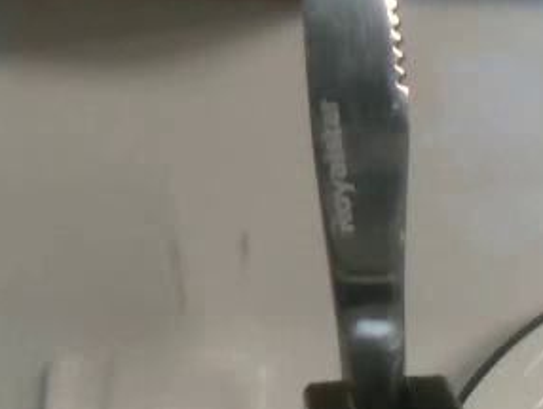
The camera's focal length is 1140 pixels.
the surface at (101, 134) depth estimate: 38.9 cm
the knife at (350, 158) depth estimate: 17.3 cm
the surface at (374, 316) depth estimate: 17.9 cm
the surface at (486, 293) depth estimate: 36.9 cm
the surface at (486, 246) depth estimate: 37.2 cm
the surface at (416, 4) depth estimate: 39.0 cm
